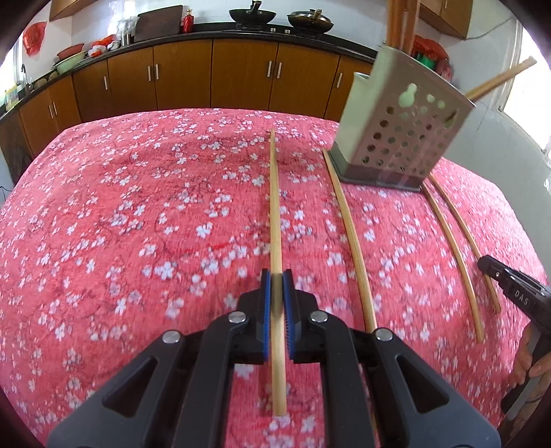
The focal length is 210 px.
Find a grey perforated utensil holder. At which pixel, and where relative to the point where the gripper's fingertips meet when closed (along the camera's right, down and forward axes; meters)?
[403,120], offset (0.115, -0.128, 0.016)

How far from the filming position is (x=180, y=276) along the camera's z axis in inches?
4.67

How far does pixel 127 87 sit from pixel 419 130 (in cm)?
157.0

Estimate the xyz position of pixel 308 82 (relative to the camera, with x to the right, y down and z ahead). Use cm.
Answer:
(20.6, -87.1, 107.0)

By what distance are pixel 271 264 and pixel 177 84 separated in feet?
4.51

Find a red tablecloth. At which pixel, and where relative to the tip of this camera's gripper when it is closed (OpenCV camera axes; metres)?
[137, 206], offset (-0.110, -0.050, 0.015)

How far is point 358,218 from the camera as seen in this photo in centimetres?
17.3

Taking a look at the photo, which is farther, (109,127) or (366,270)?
(109,127)

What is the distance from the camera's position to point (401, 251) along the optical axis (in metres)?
0.16

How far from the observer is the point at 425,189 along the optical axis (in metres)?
0.23

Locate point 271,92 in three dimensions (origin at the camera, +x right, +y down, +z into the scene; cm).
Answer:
(-1.9, -81.5, 112.2)

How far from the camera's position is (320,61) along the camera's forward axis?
95.8 cm

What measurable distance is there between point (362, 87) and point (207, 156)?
0.529 ft

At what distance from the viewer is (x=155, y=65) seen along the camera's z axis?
33.69 inches

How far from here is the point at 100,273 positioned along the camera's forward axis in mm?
105

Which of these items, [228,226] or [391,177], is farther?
[391,177]

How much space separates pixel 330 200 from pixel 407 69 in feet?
0.44

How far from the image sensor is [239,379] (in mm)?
88

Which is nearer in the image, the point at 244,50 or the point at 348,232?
the point at 348,232

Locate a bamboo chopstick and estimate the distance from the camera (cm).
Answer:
[274,192], 16.9 cm
